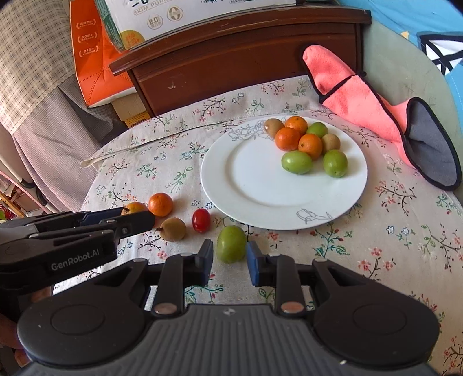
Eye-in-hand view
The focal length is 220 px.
### If a tool must reach the pink mitt from the side facing the green fruit at (232, 239), is that right or left, from the camera's view?
A. left B. right
A. left

### If this photo were rotated 90 degrees counterclockwise, would the kiwi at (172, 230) be below or above the pink mitt?
A. above B. below
B. below

